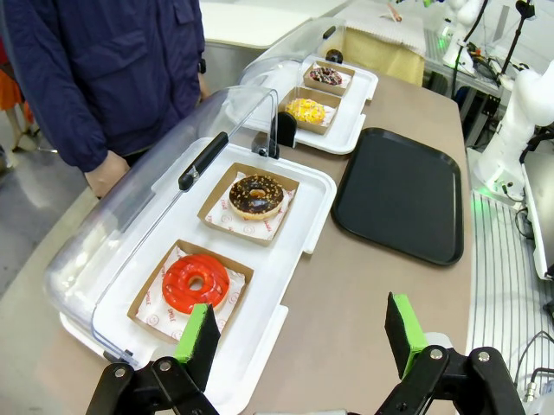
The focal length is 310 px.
I'd like to know which is nearer the camera: the spot at pixel (543, 233) or the spot at pixel (164, 322). Tell me briefly.

The spot at pixel (164, 322) is closer.

What's nearer the camera in this picture, the spot at pixel (485, 112) or the spot at pixel (219, 220)? Tell me briefly.

Should be the spot at pixel (219, 220).

Judging from the image, how far is the spot at pixel (543, 233) from the spot at pixel (96, 81) (inches)? Tell me briefly.

44.1 inches or so.

What's the depth to the spot at pixel (515, 236) (inches)? Tell me briefly.

Maybe 29.2 inches.

How much larger is the depth of the spot at pixel (475, 314) than that of the spot at pixel (96, 81) (inches)? Tell me briefly.

Looks like 3.5 inches.

How far is the spot at pixel (164, 322) away from the spot at pixel (485, 112) (inches)? Tell me briefly.

~75.9 inches

